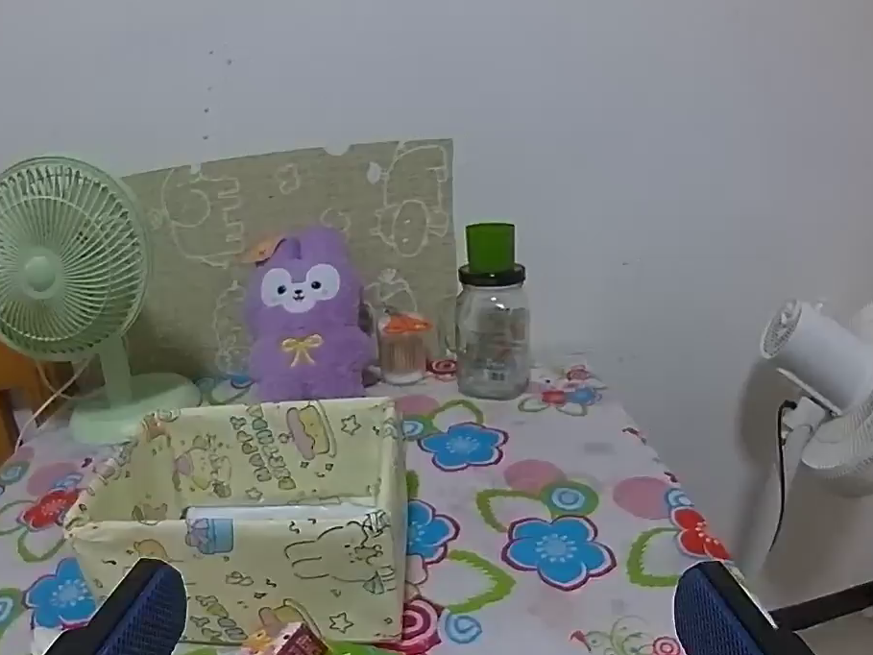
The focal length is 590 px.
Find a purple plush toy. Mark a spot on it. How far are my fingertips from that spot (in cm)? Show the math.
Where the fingertips would meet: pixel (433, 559), depth ~ 12.9 cm
Purple plush toy: pixel (313, 348), depth ~ 62.7 cm
Ahead = object depth - fingertip depth = 62.7 - 12.9 = 49.8 cm
Right of the fingertips ~ -12.5 cm
Down from the fingertips ~ -8.9 cm
Total distance = sqrt(ahead**2 + right**2 + down**2) = sqrt(49.8**2 + (-12.5)**2 + (-8.9)**2) = 52.1 cm
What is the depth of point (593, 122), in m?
0.668
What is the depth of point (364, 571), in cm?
30.7
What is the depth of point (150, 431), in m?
0.415
